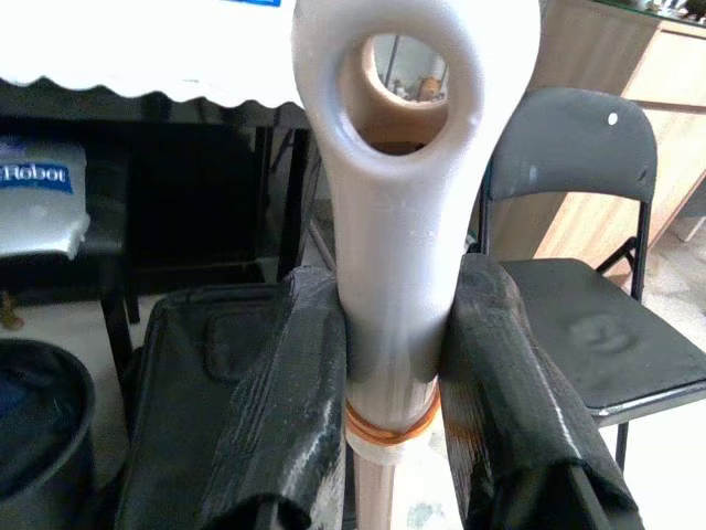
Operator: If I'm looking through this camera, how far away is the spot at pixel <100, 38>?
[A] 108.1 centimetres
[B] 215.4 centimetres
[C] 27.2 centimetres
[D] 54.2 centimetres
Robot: [D] 54.2 centimetres
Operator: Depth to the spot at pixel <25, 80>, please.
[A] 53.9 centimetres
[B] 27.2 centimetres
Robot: [A] 53.9 centimetres
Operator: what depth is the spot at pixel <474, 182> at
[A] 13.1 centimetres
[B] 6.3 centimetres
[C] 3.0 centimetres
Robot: [B] 6.3 centimetres
